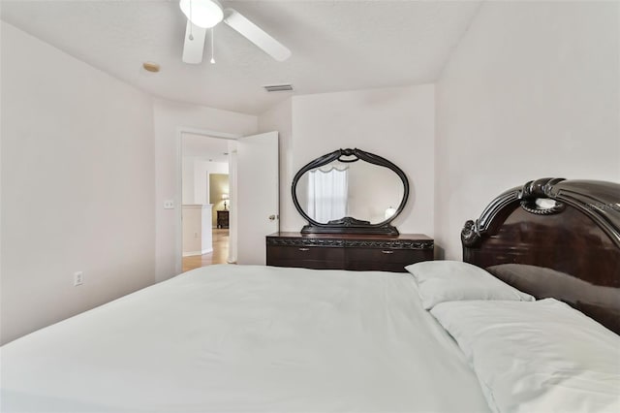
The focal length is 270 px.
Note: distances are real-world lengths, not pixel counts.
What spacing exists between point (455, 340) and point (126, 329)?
3.79ft

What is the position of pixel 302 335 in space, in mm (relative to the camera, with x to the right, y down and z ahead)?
(-26, 455, 946)

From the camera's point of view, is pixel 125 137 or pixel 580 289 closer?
pixel 580 289

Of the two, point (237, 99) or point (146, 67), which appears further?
point (237, 99)

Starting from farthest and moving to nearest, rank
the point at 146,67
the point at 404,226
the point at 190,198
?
the point at 190,198 > the point at 404,226 > the point at 146,67

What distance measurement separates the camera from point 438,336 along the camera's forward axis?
0.93m

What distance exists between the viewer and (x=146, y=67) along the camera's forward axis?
8.18ft

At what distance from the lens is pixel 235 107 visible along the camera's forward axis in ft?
11.5

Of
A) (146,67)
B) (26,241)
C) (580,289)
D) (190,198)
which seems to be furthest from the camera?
(190,198)

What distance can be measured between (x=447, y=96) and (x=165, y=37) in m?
2.41

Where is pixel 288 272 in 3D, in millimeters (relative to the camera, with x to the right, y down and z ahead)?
(-146, 445, 1802)

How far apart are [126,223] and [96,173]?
59 centimetres

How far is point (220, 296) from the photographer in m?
1.37

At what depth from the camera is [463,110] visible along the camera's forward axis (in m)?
2.06

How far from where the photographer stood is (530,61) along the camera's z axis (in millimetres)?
1241

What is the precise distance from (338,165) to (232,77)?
143cm

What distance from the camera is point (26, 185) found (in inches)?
77.8

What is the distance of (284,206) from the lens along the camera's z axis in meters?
3.40

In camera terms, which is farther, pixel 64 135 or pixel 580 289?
pixel 64 135

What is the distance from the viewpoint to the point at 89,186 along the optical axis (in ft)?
7.99

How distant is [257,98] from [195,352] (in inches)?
117

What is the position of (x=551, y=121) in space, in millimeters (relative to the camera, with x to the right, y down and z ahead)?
(1003, -352, 1116)

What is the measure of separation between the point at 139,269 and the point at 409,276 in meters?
2.84
